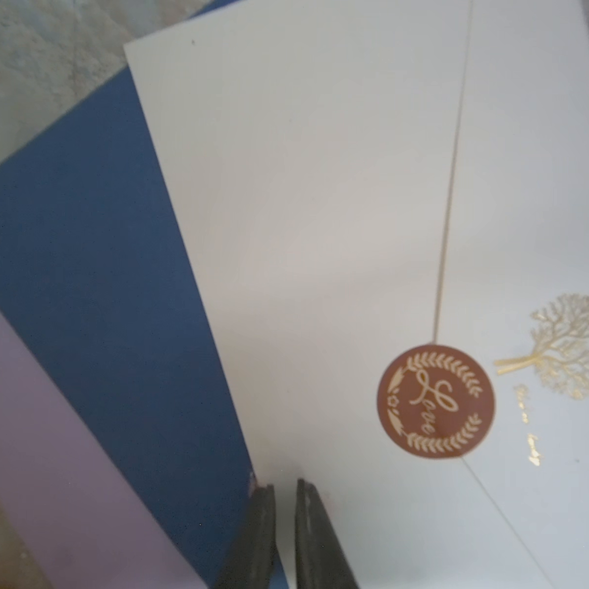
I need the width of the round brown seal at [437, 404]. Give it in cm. 3.3 cm
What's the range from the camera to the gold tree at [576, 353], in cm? 9.3 cm
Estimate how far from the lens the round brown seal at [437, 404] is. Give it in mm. 93 mm
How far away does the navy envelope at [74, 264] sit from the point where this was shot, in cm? 8.7 cm
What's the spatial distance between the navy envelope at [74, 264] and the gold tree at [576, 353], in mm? 140 mm
